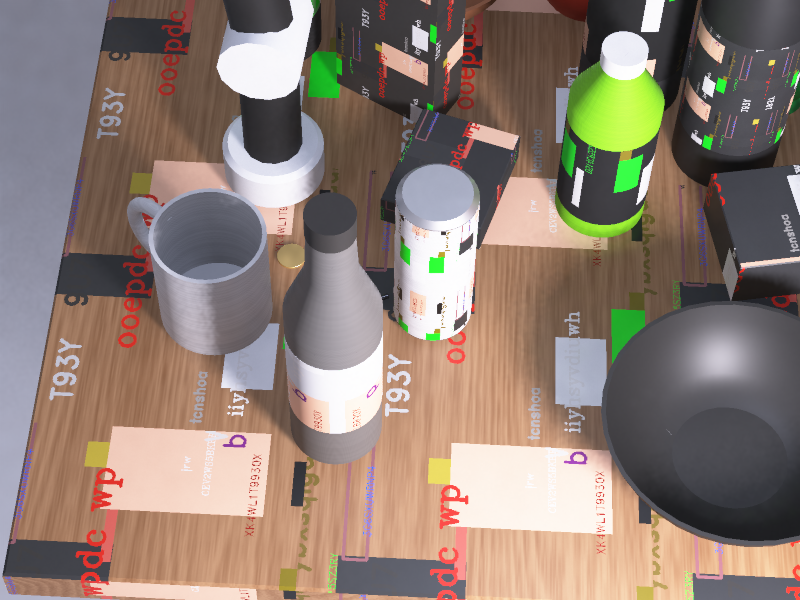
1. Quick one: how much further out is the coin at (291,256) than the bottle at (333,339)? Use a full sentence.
Compared with the bottle at (333,339), the coin at (291,256) is farther from the lens by 0.21 metres.
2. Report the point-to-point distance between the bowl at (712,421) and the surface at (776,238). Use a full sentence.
The segment joining the bowl at (712,421) and the surface at (776,238) has a length of 0.14 metres.
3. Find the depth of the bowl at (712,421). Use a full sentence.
The bowl at (712,421) sits 1.21 metres from the camera.
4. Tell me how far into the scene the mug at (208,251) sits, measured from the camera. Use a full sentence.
Looking through the camera, the mug at (208,251) is about 1.27 metres away.
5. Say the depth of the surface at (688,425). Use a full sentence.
The range from the camera to the surface at (688,425) is 1.21 metres.
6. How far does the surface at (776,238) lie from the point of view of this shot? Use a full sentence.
The camera is separated from the surface at (776,238) by 1.25 metres.
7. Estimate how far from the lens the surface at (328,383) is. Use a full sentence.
By my estimate, the surface at (328,383) is 1.11 metres from the camera.
